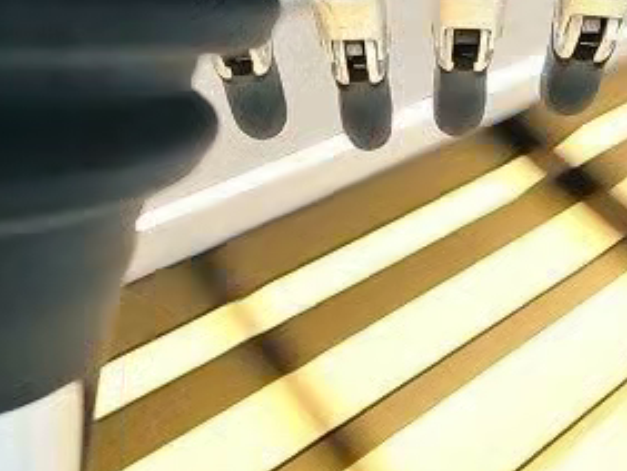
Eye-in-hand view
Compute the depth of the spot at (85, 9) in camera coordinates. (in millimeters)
59
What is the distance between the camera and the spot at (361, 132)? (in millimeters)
201
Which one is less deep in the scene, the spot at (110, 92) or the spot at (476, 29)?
spot at (110, 92)
